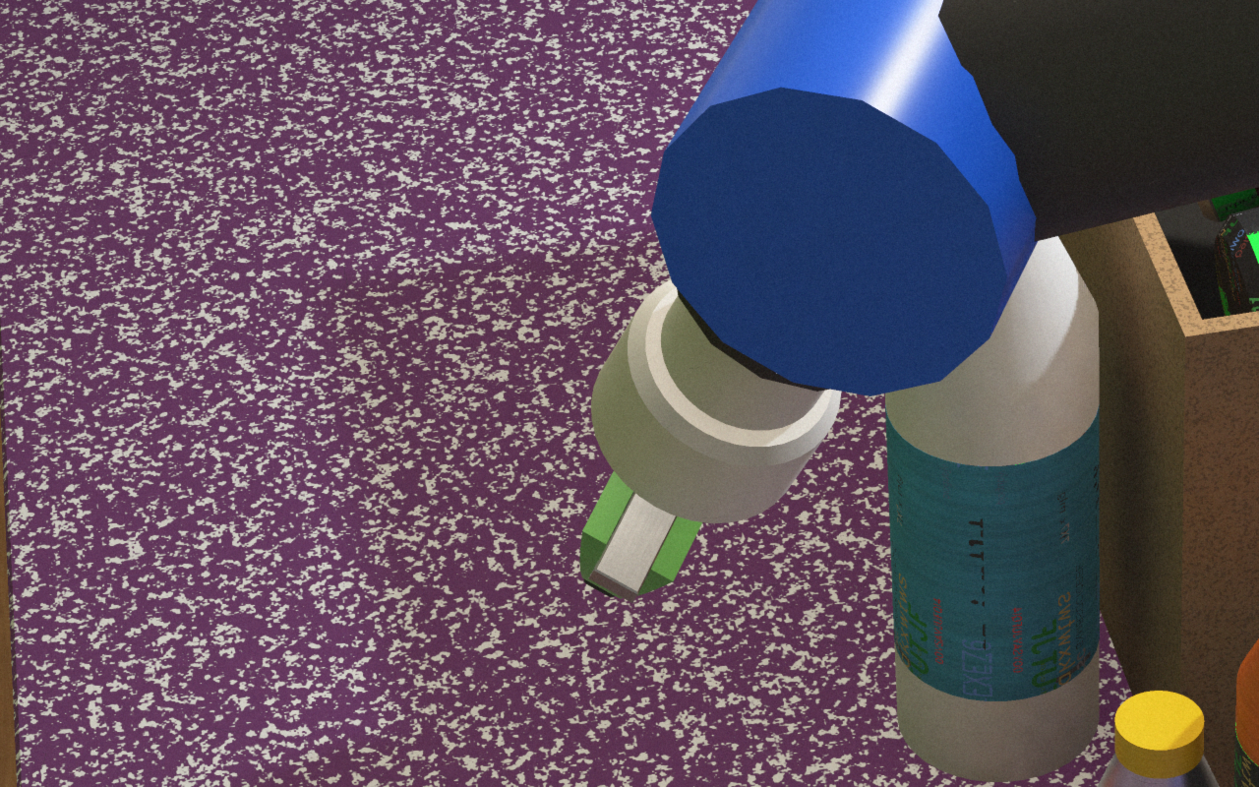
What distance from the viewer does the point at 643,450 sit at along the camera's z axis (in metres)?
1.242

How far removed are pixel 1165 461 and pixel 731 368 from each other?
39.1 cm

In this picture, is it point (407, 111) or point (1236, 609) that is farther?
point (407, 111)

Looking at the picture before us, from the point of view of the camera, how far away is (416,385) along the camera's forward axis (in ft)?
6.136

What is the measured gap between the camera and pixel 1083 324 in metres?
1.555

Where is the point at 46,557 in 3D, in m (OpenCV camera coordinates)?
(-0.234, 0.066, 1.796)

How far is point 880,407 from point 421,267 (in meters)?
0.225

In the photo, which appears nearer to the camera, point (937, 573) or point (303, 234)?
point (937, 573)

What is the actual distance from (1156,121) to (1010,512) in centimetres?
49.6

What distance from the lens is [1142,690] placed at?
1.668 meters

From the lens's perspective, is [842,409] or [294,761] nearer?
[294,761]

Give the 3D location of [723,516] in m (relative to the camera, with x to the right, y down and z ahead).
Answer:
(0.026, 0.035, 1.257)

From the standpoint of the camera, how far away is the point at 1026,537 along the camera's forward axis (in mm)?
1585

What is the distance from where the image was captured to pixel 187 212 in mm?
1980

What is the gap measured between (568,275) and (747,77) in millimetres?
820

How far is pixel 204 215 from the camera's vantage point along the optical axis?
1.978m

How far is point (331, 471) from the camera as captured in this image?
5.997ft
